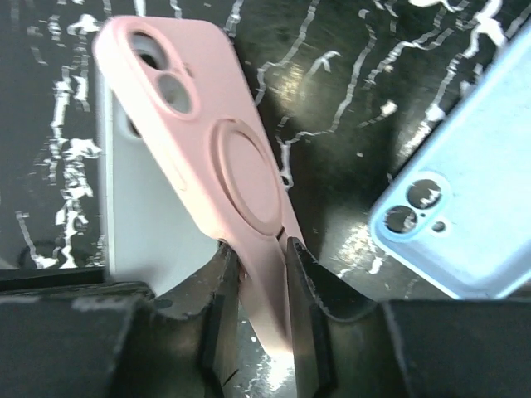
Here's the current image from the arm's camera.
the pink phone case at (192, 111) side relative to gripper (left/right): left
remaining stroke from the jaw tips to the pink phone case at (192, 111): 21 mm
the light blue case at (461, 234) distance (gripper tips): 100 mm
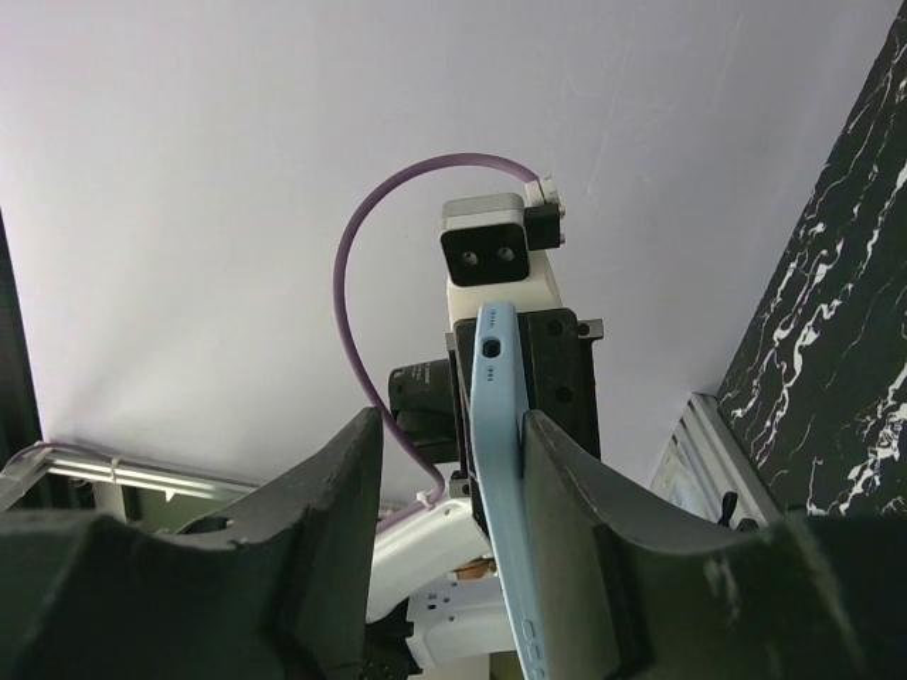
the light blue case at (499, 403) side relative to gripper (left/right): right
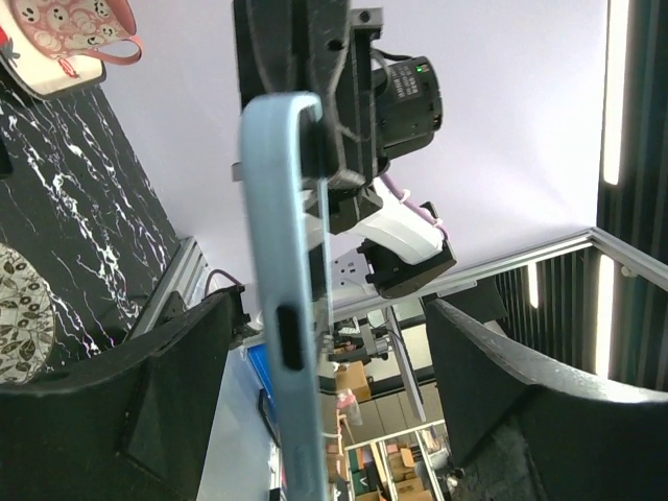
the light blue case at (269, 119) side relative to gripper (left/right): left
